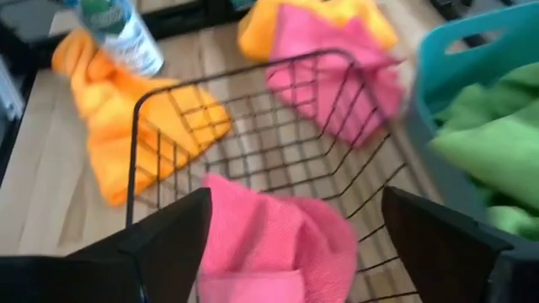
- If the orange towel located at (109, 89) were pushed to the left in the image, would it end up nearer the photo's centre?
= no
- If you counted objects on each side of the photo's vertical midline, which side's count, right or left, would leave out the orange towel located at (109, 89)?
= right
- Pushing the green towel located at (485, 140) from its left side in the image, would it travel toward the middle or the edge of the photo?
= the edge
- To push the green towel located at (485, 140) off the nearer of the photo's left and right edges, which side of it do I poke, right or left?
= left
